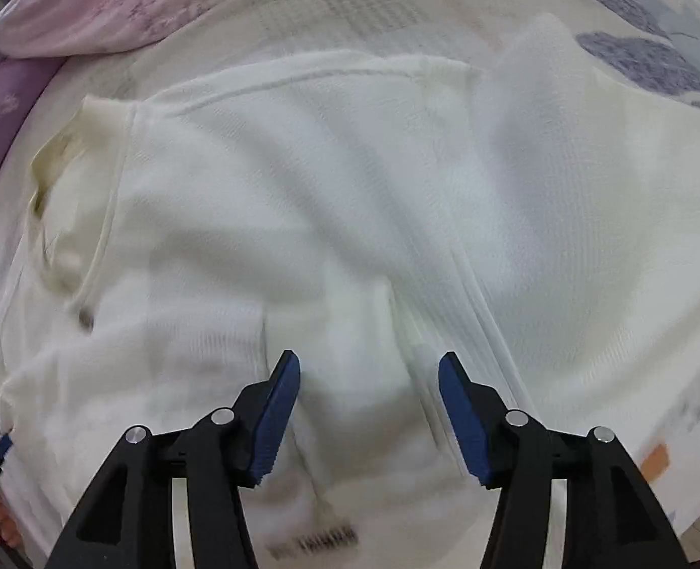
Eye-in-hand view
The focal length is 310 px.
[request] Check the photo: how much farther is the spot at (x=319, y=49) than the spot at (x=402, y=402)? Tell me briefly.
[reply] Just about 1.3 inches.
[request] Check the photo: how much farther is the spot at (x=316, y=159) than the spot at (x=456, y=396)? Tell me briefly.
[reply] Just about 2.1 inches.
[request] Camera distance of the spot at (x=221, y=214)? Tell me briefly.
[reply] Estimated at 6.1 inches.
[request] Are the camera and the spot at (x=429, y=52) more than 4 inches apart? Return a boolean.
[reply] true
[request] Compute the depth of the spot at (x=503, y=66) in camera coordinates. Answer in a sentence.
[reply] I'd say 5.9 inches.
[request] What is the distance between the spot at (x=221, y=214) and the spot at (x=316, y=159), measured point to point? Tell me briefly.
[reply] Around 2.3 inches, point to point.
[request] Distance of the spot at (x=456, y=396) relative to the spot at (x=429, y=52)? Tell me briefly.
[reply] Just about 7.9 inches.
